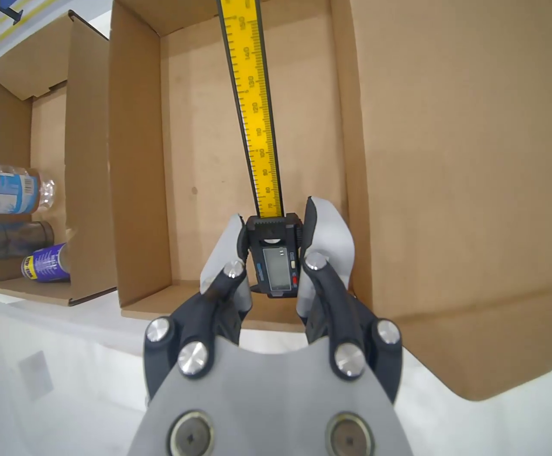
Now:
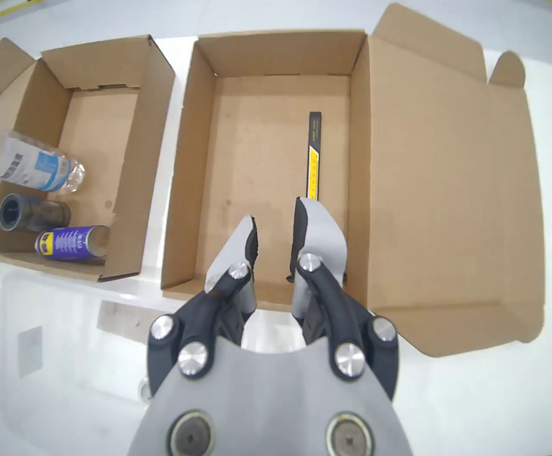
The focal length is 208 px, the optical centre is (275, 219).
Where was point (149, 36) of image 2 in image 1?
[70, 12]
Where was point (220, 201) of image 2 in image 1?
[186, 192]
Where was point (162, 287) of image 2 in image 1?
[122, 305]
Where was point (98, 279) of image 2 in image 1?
[69, 303]
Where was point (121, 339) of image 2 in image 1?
[121, 353]
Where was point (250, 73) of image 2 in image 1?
[195, 19]
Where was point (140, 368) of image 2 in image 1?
[144, 381]
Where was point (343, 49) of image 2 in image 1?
out of view
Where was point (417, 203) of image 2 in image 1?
[449, 146]
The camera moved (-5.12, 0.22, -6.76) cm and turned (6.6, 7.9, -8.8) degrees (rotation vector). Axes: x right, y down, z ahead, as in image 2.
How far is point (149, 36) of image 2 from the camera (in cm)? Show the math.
In image 1: (70, 12)
Lens distortion: too large to triangulate
Depth by eye ≈ 25.0 cm
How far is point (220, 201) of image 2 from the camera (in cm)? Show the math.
In image 1: (186, 192)
Lens distortion: small
Corrected for the turn = (186, 192) rotated by (-6.6, -7.9, 8.8) degrees = (155, 199)
Disparity in x = 155 - 220 = -65 px
Pixels from centre = 155 - 275 = -120 px
Depth = (focal length * move right - pixels from centre * move ahead) / disparity = (208 * (-5.12) - (-120) * (-6.76)) / (-65) = (-1064.96 - 811.2) / (-65) = -1876.16 / (-65) = 28.9 cm
